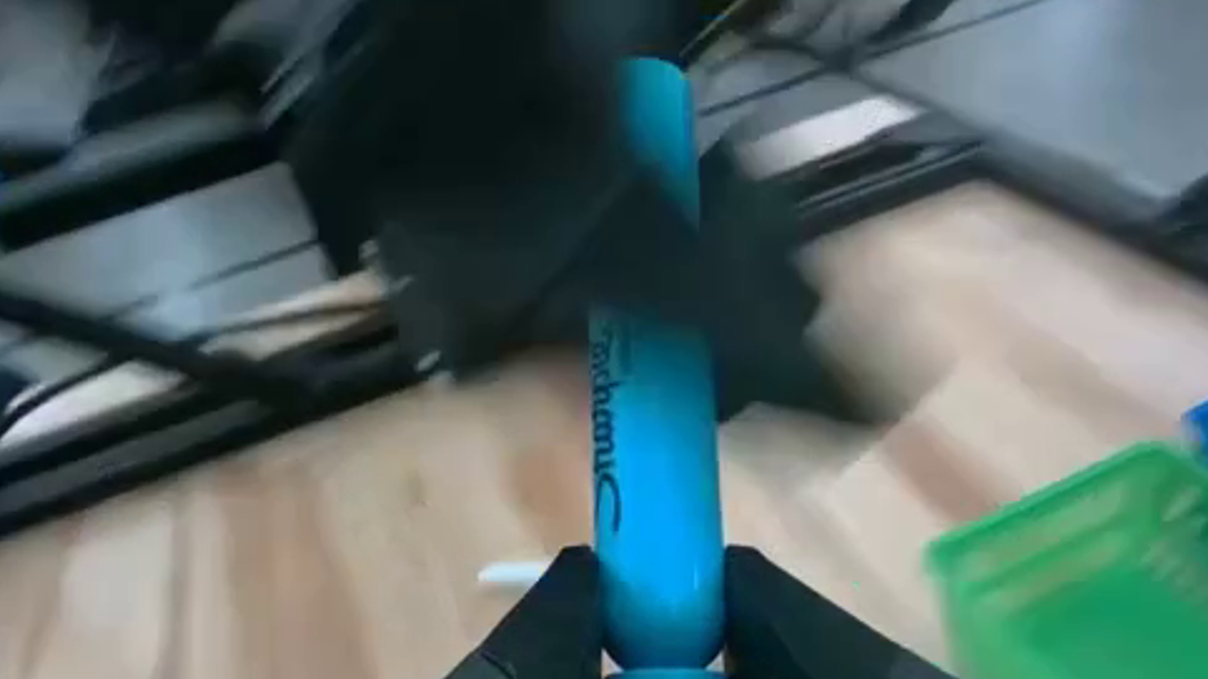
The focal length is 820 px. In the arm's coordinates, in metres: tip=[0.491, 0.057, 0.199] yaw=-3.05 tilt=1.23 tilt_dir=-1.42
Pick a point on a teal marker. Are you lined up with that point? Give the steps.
Teal marker: pixel (652, 379)
Where the gripper would land if lowered straight down: (659, 572)
Gap right in the image ~ 0.002 m
Gap up in the image ~ 0.015 m
Image right, in the arm's axes = (cos(yaw), sin(yaw)) = (cos(-3.05), sin(-3.05)) = (-0.996, -0.091)
Image up, in the arm's axes = (-sin(yaw), cos(yaw)) = (0.091, -0.996)
Move = gap right * image right + gap up * image up = 0.002 * (-0.996, -0.091) + 0.015 * (0.091, -0.996) = (-0.001, -0.015) m
New position = tip + move = (0.491, 0.057) + (-0.001, -0.015) = (0.490, 0.042) m
Length of the move = sqrt((-0.001)**2 + (-0.015)**2) = 0.015 m
Lined up (within 0.02 m)? 0.015 < 0.02, so yes
